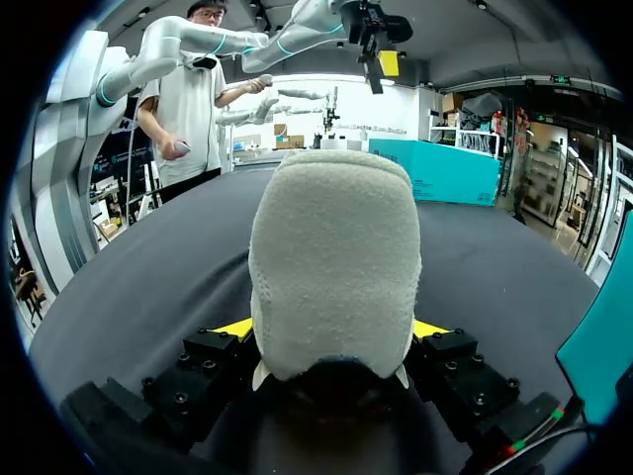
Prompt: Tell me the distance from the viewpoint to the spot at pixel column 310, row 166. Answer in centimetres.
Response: 6.4 cm

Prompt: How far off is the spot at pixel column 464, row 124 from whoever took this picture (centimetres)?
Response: 276.8 cm

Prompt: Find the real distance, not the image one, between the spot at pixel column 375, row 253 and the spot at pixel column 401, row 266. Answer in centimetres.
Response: 1.0 cm

